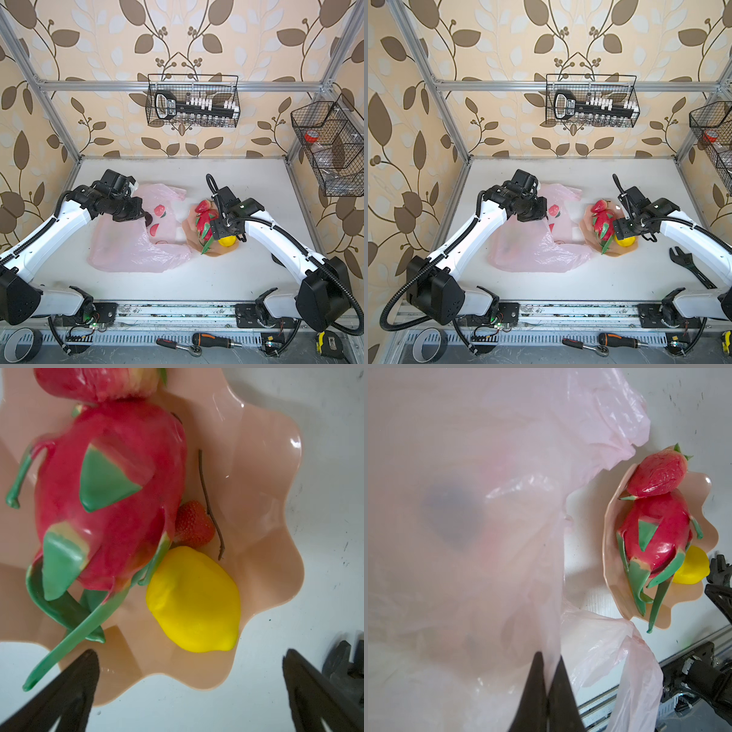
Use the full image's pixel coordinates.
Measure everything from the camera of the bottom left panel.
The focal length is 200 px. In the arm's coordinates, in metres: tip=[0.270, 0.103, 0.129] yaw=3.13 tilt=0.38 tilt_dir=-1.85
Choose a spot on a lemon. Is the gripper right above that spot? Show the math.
Lemon: at (191, 598)
Going straight down, the gripper lands at: (179, 610)
Gap right in the picture ≈ 0.009 m
Gap up in the picture ≈ 0.008 m
Picture right, in the arm's axes = (cos(yaw), sin(yaw)) = (cos(3.13), sin(3.13)) = (-1.000, 0.012)
Picture up, in the arm's axes = (-sin(yaw), cos(yaw)) = (-0.012, -1.000)
Move = gap right × picture right + gap up × picture up = 0.009 × (-1.000, 0.012) + 0.008 × (-0.012, -1.000) = (-0.009, -0.008) m
Goal = tip + move = (0.270, 0.103) + (-0.009, -0.008) = (0.261, 0.095) m
Distance to move = √((-0.009)² + (-0.008)²) = 0.012 m
Lined up (within 0.02 m)? 0.012 < 0.02, so yes
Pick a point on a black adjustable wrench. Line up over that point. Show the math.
Black adjustable wrench: at (355, 670)
Going straight down, the gripper lands at: (179, 610)
Gap right in the picture ≈ 0.211 m
Gap up in the picture ≈ -0.098 m
Picture right, in the arm's axes = (cos(yaw), sin(yaw)) = (cos(3.13), sin(3.13)) = (-1.000, 0.012)
Picture up, in the arm's axes = (-sin(yaw), cos(yaw)) = (-0.012, -1.000)
Move = gap right × picture right + gap up × picture up = 0.211 × (-1.000, 0.012) + (-0.098) × (-0.012, -1.000) = (-0.210, 0.101) m
Goal = tip + move = (0.270, 0.103) + (-0.210, 0.101) = (0.060, 0.204) m
Distance to move = √((-0.210)² + 0.101²) = 0.233 m
Lined up before the move (within 0.02 m)? 0.233 ≥ 0.02, so no
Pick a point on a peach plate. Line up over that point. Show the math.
Peach plate: at (254, 462)
Going straight down, the gripper lands at: (179, 610)
Gap right in the picture ≈ 0.060 m
Gap up in the picture ≈ 0.106 m
Picture right, in the arm's axes = (cos(yaw), sin(yaw)) = (cos(3.13), sin(3.13)) = (-1.000, 0.012)
Picture up, in the arm's axes = (-sin(yaw), cos(yaw)) = (-0.012, -1.000)
Move = gap right × picture right + gap up × picture up = 0.060 × (-1.000, 0.012) + 0.106 × (-0.012, -1.000) = (-0.061, -0.105) m
Goal = tip + move = (0.270, 0.103) + (-0.061, -0.105) = (0.209, -0.002) m
Distance to move = √((-0.061)² + (-0.105)²) = 0.121 m
Lined up before the move (within 0.02 m)? 0.121 ≥ 0.02, so no
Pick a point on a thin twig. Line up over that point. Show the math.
Thin twig: at (208, 504)
Going straight down, the gripper lands at: (179, 610)
Gap right in the picture ≈ 0.027 m
Gap up in the picture ≈ 0.077 m
Picture right, in the arm's axes = (cos(yaw), sin(yaw)) = (cos(3.13), sin(3.13)) = (-1.000, 0.012)
Picture up, in the arm's axes = (-sin(yaw), cos(yaw)) = (-0.012, -1.000)
Move = gap right × picture right + gap up × picture up = 0.027 × (-1.000, 0.012) + 0.077 × (-0.012, -1.000) = (-0.028, -0.077) m
Goal = tip + move = (0.270, 0.103) + (-0.028, -0.077) = (0.242, 0.026) m
Distance to move = √((-0.028)² + (-0.077)²) = 0.082 m
Lined up before the move (within 0.02 m)? 0.082 ≥ 0.02, so no
